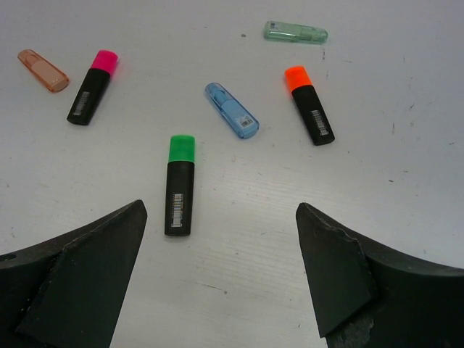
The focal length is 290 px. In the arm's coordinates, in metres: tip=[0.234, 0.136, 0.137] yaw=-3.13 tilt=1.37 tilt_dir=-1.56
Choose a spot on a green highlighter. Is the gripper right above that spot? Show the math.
Green highlighter: at (180, 185)
Spot straight below the gripper: (228, 259)
Offset right in the picture ≈ -0.046 m
Offset up in the picture ≈ 0.067 m
Picture right, in the arm's axes = (cos(yaw), sin(yaw)) = (cos(-3.13), sin(-3.13)) = (-1.000, -0.012)
Picture up, in the arm's axes = (-sin(yaw), cos(yaw)) = (0.012, -1.000)
Move = offset right * picture right + offset up * picture up = -0.046 * (-1.000, -0.012) + 0.067 * (0.012, -1.000) = (0.047, -0.066) m
Goal = tip + move = (0.234, 0.136) + (0.047, -0.066) = (0.281, 0.070) m
Length of the move = sqrt(0.047^2 + (-0.066)^2) = 0.081 m
Lined up (within 0.02 m)? 0.081 >= 0.02, so no
